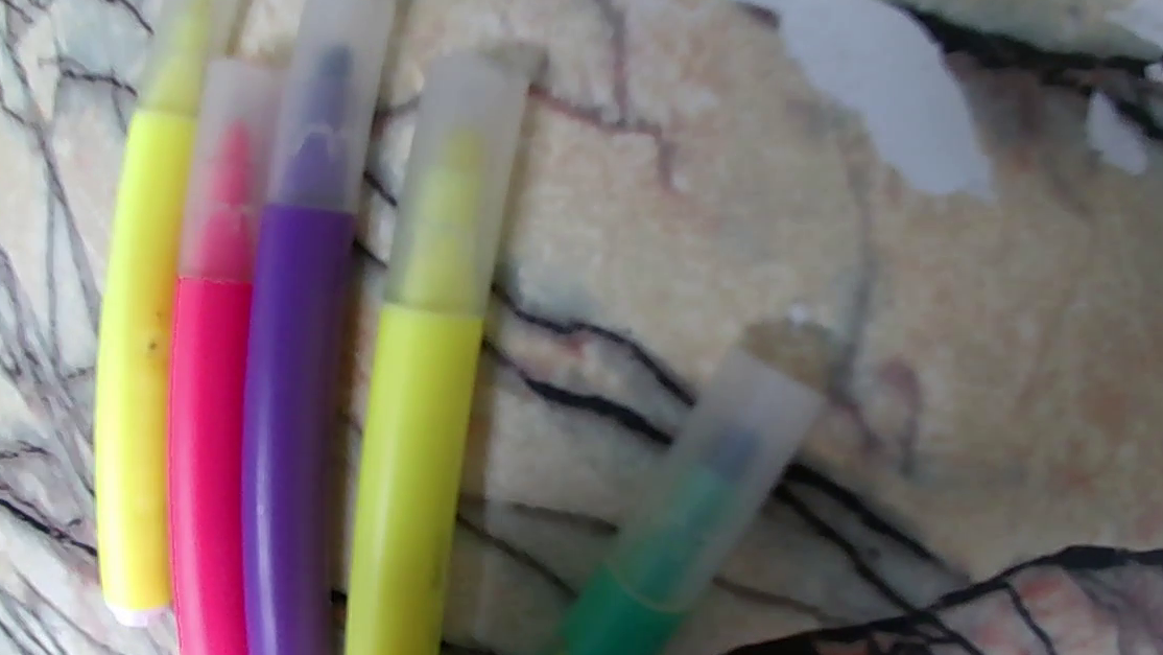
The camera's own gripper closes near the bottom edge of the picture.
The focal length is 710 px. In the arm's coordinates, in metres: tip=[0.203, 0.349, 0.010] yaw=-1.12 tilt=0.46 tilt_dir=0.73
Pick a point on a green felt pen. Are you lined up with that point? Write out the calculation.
Green felt pen: pixel (599, 642)
Spot straight below the gripper: (603, 639)
Gap right in the picture ≈ 0.000 m
Gap up in the picture ≈ 0.000 m
Picture right, in the arm's axes = (cos(yaw), sin(yaw)) = (cos(-1.12), sin(-1.12)) = (0.436, -0.900)
Picture up, in the arm's axes = (-sin(yaw), cos(yaw)) = (0.900, 0.436)
Move = gap right × picture right + gap up × picture up = 0.000 × (0.436, -0.900) + 0.000 × (0.900, 0.436) = (0.000, 0.000) m
Goal = tip + move = (0.203, 0.349) + (0.000, 0.000) = (0.203, 0.349) m
Length of the move = √(0.000² + 0.000²) = 0.000 m
Lined up (within 0.02 m)? 0.000 < 0.02, so yes
